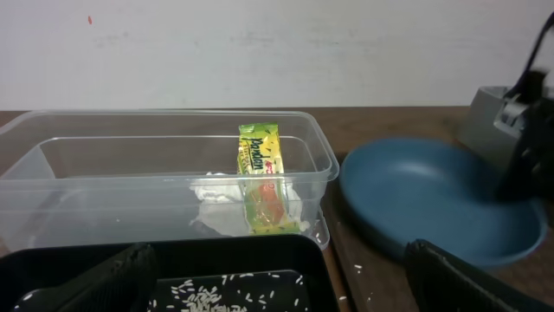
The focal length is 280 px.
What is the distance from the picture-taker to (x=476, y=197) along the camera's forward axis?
334 mm

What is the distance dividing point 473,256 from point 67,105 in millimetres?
693

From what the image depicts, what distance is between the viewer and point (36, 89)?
1.713 ft

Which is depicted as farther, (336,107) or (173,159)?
(336,107)

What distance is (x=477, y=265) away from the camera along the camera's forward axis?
0.241 m

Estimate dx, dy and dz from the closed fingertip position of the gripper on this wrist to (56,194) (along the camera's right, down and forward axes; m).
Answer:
(-0.171, -0.004, 0.120)

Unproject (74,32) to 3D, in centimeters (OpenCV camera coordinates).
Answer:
(-35.9, -21.6, 48.6)

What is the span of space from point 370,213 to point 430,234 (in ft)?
0.258

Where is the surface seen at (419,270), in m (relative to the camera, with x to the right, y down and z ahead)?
(0.044, 0.036, 0.088)

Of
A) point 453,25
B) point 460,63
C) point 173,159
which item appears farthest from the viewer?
point 460,63

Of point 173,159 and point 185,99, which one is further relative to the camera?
point 185,99

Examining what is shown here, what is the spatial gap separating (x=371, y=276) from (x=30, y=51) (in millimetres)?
646

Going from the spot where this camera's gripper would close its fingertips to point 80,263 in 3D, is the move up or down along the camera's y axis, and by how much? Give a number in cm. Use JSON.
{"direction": "down", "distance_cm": 5.7}

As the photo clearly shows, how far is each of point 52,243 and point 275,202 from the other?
0.206m

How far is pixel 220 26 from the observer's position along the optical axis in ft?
1.703

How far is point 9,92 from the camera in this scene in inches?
20.40

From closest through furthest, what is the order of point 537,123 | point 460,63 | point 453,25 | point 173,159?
point 537,123 → point 173,159 → point 453,25 → point 460,63

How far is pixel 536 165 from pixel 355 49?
0.394m

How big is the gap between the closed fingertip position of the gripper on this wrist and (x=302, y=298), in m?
0.179

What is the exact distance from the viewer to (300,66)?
58.3cm

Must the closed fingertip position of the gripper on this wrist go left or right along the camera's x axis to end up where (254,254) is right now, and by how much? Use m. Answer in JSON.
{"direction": "left", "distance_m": 0.022}

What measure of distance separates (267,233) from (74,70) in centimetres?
49.3

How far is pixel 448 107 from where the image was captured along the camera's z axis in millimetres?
692

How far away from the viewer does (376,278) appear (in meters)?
0.271

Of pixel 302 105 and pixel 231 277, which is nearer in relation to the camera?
pixel 231 277

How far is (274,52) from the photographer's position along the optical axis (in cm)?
56.0

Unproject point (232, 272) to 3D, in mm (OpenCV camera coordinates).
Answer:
(-44, 109, 264)
